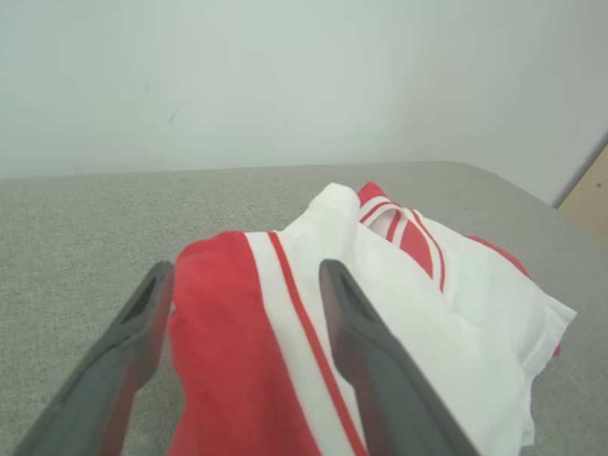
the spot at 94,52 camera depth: 38 cm
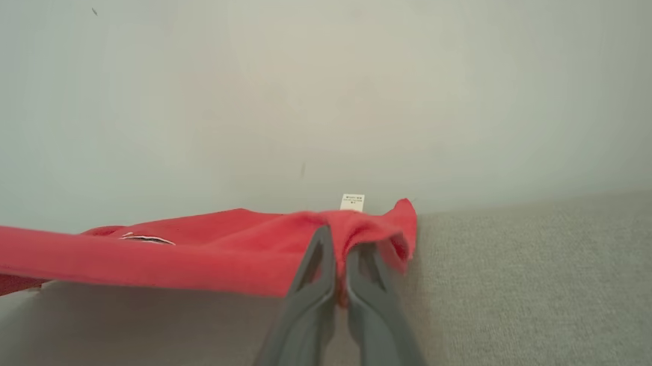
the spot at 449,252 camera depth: 28 cm
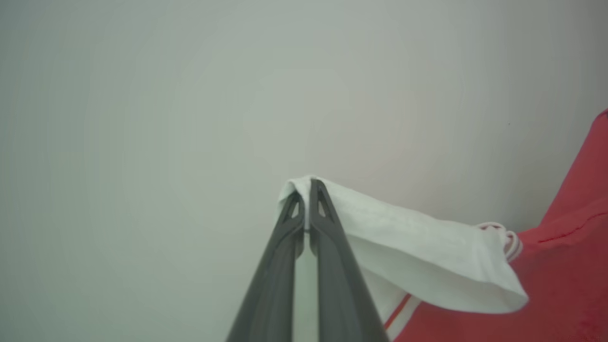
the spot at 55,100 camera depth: 26 cm
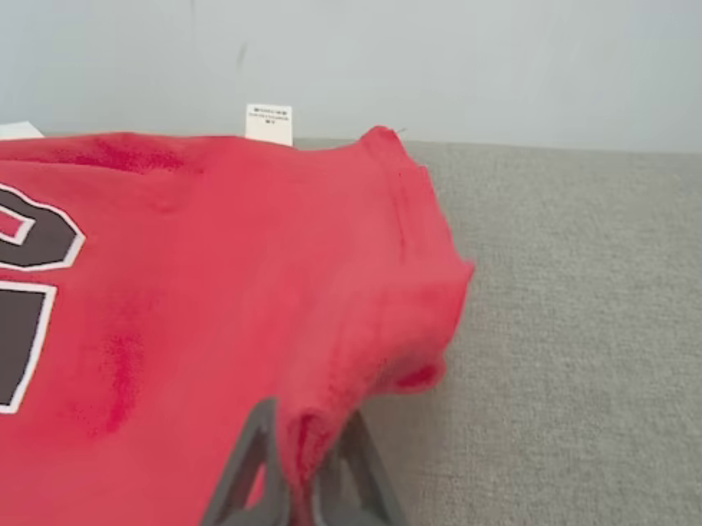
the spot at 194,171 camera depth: 31 cm
